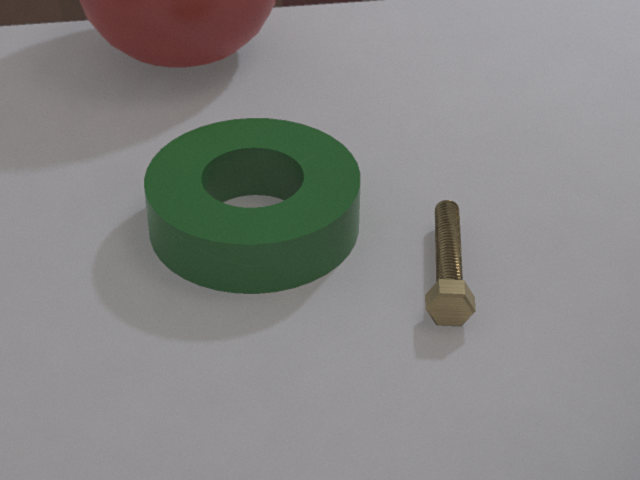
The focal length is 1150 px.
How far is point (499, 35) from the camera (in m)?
0.470
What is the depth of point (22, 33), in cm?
46.9
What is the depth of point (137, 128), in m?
0.414
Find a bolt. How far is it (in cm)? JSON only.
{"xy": [450, 285], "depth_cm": 32.9}
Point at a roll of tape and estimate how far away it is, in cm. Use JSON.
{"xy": [256, 235], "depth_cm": 33.6}
